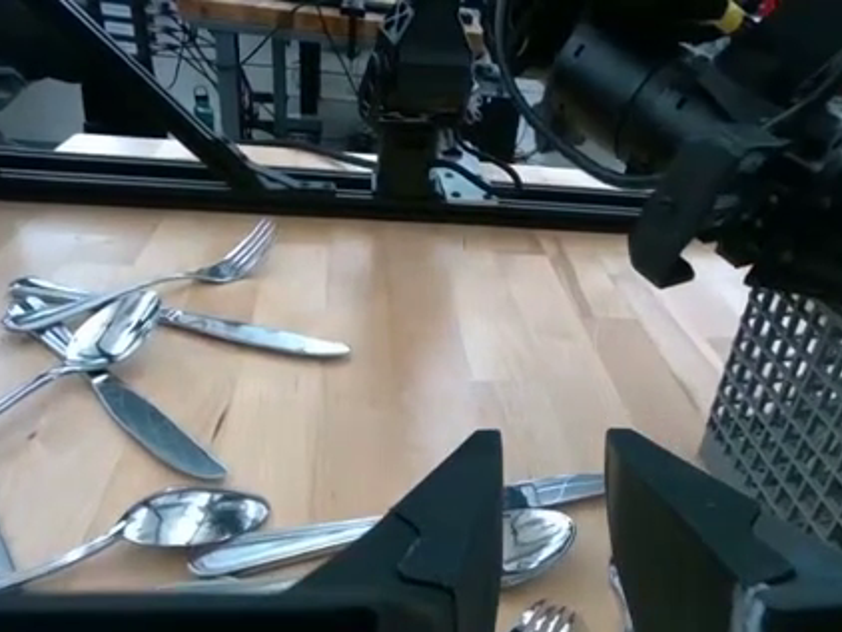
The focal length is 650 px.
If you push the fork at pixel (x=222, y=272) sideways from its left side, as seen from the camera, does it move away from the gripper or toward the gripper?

Toward the gripper

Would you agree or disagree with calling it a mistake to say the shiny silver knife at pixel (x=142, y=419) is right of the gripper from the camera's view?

Agree

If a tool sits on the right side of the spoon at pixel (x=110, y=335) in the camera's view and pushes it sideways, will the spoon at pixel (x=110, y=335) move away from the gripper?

Yes

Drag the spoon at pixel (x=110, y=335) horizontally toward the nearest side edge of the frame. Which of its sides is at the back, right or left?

Right

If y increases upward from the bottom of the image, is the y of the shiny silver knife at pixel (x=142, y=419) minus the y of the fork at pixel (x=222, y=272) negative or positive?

Negative

